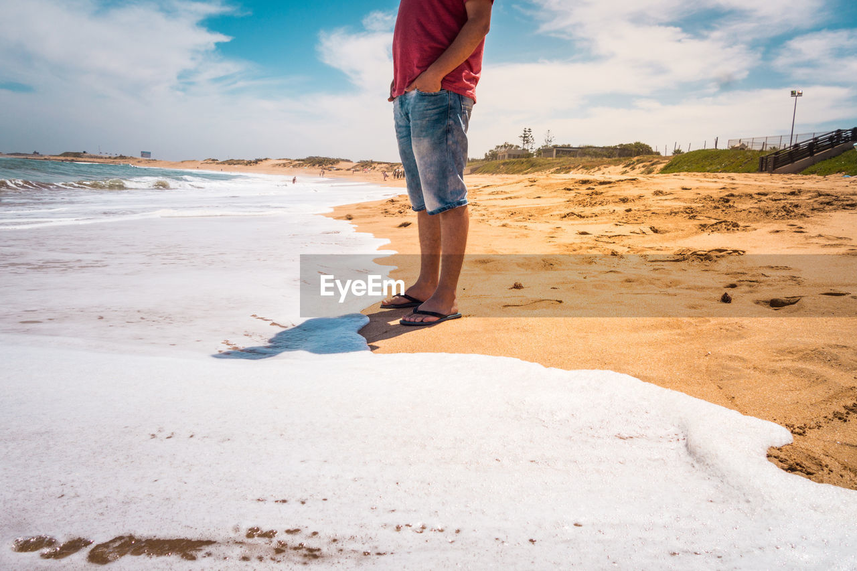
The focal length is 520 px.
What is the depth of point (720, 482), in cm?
110.9
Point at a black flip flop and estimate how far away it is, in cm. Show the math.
Position in the image: (433, 314)
Edge pixels: (398, 321), (460, 314)
Apparent size = √((460 − 398)² + (321 − 314)²) = 62 px
Physical size ≈ 26.0 cm
Distance from the camera = focal length × physical size / apparent size = 520 × 26.0 / 62 = 218.1 cm
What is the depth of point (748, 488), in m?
1.090
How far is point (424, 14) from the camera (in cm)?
219.7
